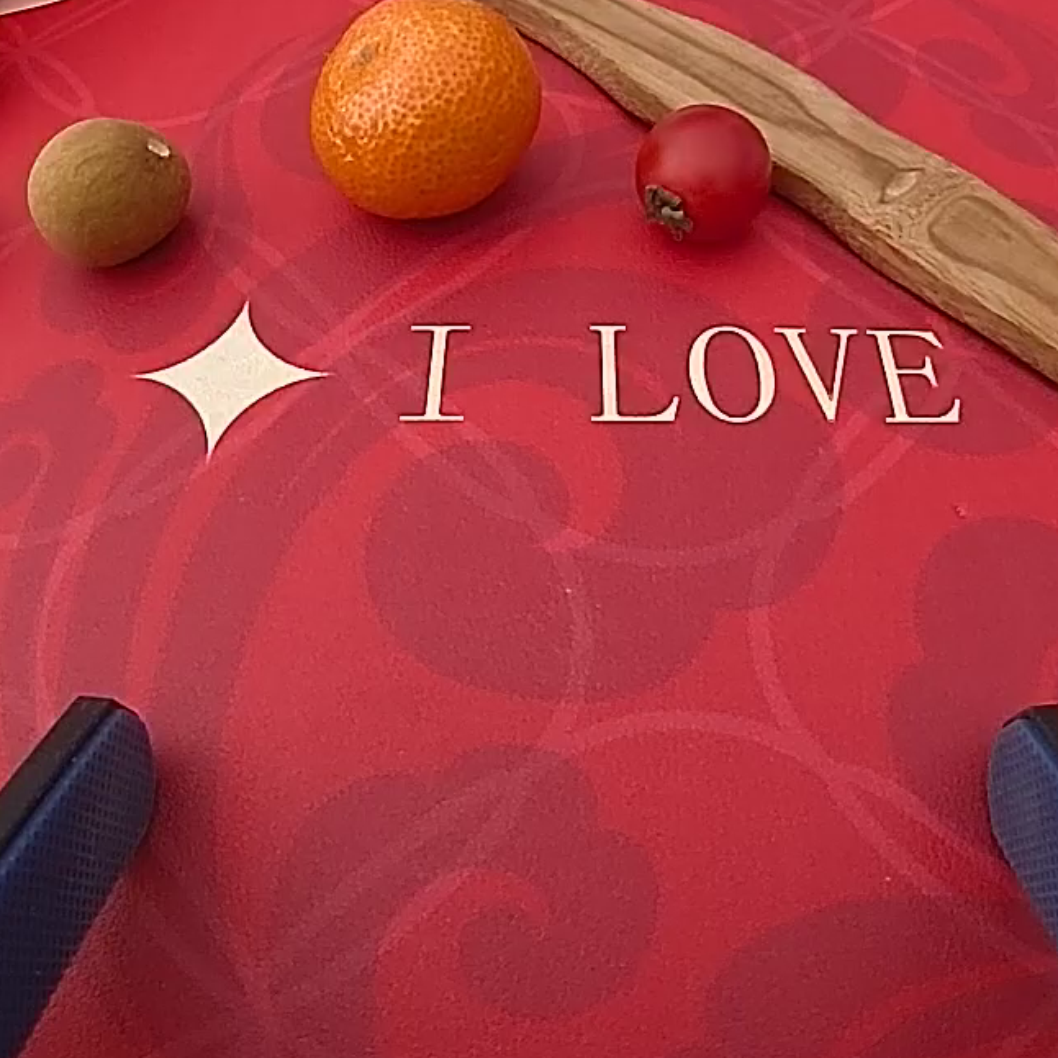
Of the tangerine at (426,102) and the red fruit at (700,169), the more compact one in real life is the red fruit.
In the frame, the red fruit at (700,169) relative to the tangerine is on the right.
